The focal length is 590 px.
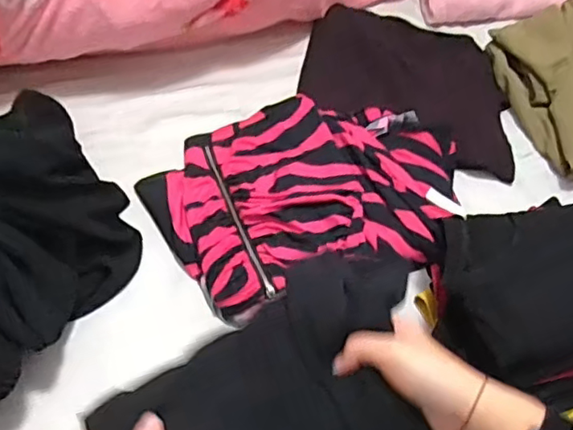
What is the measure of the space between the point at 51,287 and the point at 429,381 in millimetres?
379

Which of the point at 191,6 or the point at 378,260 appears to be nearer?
the point at 378,260

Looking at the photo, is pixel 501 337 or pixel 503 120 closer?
pixel 501 337

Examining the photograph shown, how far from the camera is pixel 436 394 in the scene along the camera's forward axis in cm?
38.5

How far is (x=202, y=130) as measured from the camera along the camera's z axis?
812 millimetres

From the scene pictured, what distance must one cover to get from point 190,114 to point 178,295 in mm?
293

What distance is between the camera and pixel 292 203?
665mm

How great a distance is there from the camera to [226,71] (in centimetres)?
91.1

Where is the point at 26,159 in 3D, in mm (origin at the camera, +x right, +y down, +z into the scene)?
(-236, -46, 575)

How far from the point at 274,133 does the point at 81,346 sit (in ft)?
1.10

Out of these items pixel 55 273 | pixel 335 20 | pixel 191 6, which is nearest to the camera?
pixel 55 273

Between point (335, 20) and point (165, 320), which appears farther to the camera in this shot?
point (335, 20)

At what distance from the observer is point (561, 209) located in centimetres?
63.1

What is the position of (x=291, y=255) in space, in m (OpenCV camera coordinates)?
(0.006, 0.047, 0.637)

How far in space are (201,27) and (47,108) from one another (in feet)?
0.73

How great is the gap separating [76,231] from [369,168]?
1.074 ft

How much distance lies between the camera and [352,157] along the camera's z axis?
0.72 meters

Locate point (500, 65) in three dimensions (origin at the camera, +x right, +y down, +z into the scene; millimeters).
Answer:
(302, -205, 846)

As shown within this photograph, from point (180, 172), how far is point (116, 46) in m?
0.18

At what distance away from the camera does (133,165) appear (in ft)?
2.45

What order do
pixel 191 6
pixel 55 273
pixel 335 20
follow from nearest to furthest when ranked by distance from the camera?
pixel 55 273
pixel 191 6
pixel 335 20

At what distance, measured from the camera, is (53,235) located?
1.956ft

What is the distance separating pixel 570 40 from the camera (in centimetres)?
83.0
